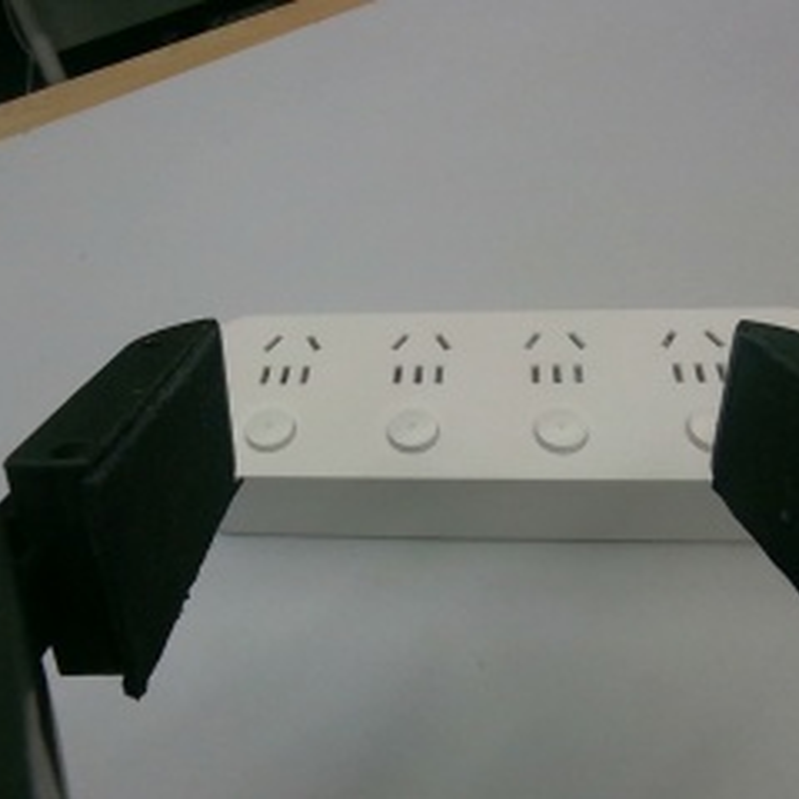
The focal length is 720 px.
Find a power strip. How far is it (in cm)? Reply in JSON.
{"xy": [437, 424], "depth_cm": 20.7}
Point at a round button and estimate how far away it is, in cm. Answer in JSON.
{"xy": [560, 427], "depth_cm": 20.2}
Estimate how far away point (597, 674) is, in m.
0.186
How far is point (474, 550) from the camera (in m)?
0.214
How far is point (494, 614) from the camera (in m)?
0.200
